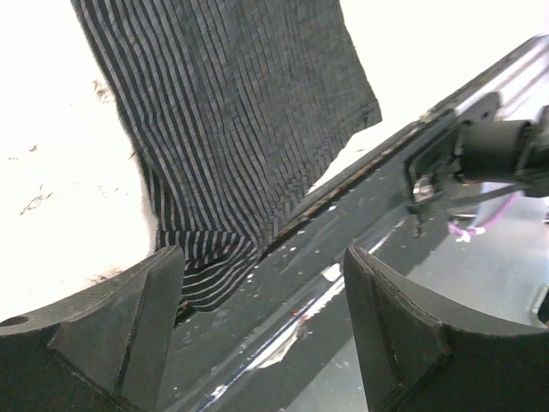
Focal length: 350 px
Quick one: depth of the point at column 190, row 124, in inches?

7.8 in, roughly.

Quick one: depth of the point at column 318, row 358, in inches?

11.4 in, roughly.

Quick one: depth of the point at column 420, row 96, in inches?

13.1 in, roughly.

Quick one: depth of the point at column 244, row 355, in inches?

9.7 in, roughly.

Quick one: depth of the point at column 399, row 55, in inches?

12.0 in, roughly.

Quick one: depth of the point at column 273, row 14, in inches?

8.7 in, roughly.

